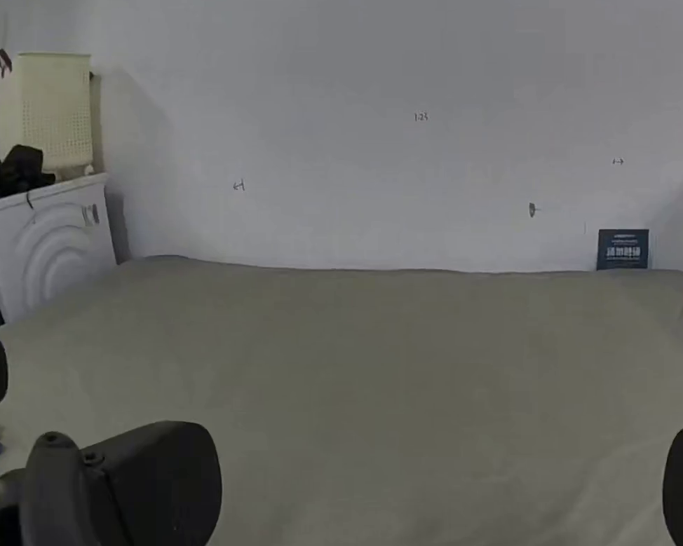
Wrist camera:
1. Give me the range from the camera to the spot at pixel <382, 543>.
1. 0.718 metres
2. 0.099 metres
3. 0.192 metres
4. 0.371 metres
4
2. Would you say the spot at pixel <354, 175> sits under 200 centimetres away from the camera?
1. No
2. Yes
2
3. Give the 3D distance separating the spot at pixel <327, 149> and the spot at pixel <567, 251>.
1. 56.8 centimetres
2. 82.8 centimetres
2
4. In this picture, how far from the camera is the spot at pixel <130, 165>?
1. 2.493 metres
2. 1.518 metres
2
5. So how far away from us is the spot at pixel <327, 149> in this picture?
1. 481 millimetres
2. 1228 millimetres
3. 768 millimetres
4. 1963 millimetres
2
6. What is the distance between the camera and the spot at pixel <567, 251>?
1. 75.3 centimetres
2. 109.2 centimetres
2
